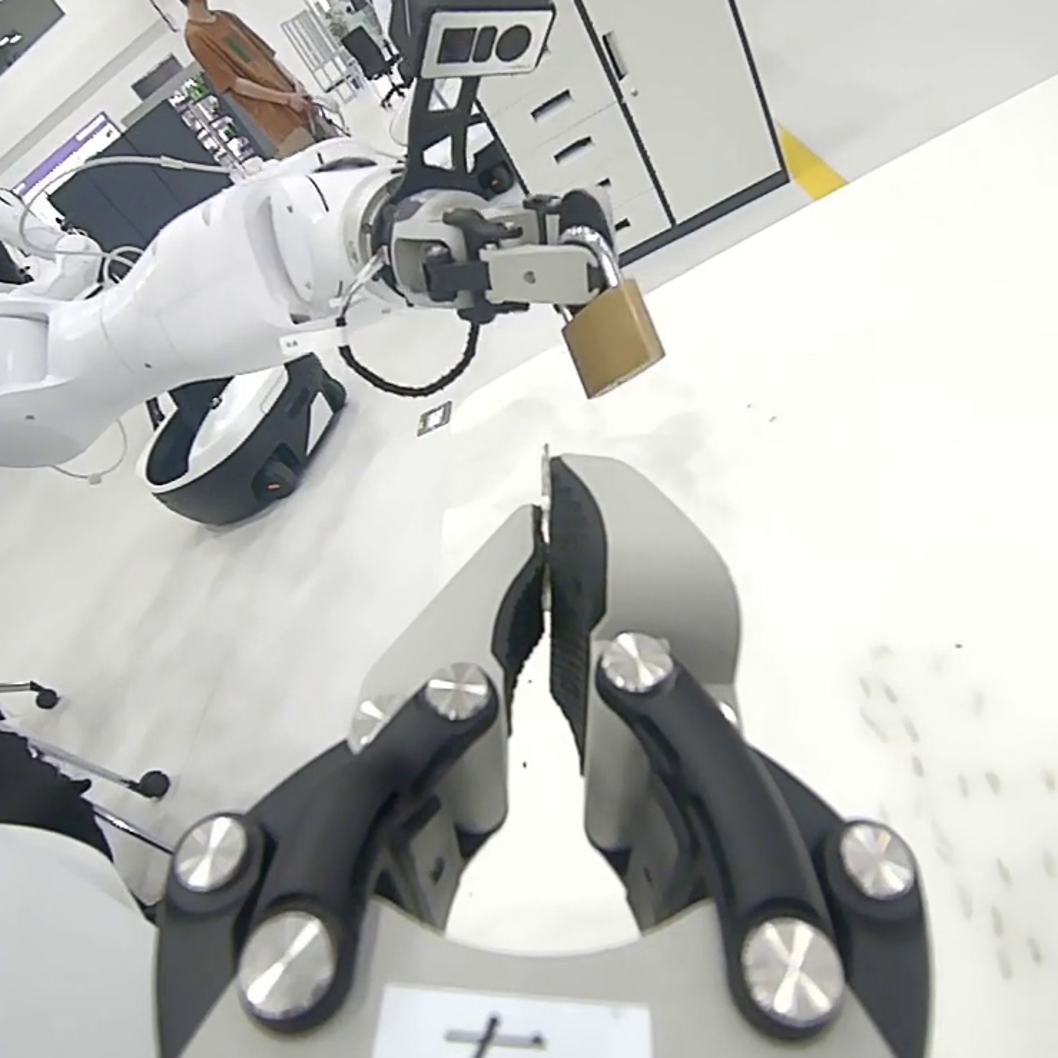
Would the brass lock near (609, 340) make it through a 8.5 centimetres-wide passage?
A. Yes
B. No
A
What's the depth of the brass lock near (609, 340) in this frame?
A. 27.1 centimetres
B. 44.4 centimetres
A
